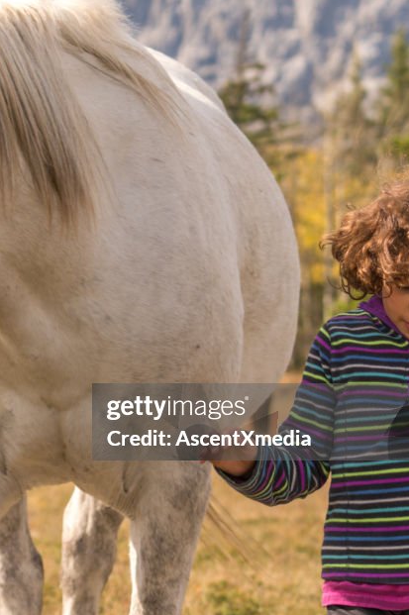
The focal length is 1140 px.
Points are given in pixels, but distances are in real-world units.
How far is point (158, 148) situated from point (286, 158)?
33.3m

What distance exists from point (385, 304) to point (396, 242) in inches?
6.7

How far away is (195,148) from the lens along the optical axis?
3.74 metres

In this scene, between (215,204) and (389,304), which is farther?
(215,204)

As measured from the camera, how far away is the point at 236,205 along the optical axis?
4.21m

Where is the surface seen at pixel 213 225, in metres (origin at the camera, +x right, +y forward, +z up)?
(0.03, 3.62, 0.26)

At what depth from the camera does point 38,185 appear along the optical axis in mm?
3113

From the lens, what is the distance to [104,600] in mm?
6781

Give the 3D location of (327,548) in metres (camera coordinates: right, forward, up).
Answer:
(0.28, 2.66, -0.55)

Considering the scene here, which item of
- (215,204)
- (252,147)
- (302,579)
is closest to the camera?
(215,204)

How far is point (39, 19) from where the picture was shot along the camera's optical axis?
3.28 metres

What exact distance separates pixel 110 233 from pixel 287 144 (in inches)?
1569

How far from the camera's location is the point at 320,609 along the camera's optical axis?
662 centimetres

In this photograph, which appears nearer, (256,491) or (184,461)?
(256,491)

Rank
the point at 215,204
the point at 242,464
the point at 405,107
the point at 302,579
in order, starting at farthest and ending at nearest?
the point at 405,107, the point at 302,579, the point at 215,204, the point at 242,464

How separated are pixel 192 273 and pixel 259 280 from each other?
3.54ft

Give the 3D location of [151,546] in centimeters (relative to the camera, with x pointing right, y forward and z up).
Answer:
(-16, 341, -70)

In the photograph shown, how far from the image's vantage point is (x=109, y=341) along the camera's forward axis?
3256 mm

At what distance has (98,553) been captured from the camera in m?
4.58

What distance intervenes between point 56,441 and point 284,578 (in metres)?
4.72

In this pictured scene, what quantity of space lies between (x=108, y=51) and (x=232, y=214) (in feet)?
2.65

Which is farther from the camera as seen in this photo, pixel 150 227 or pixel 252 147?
pixel 252 147

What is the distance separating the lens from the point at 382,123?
42367mm
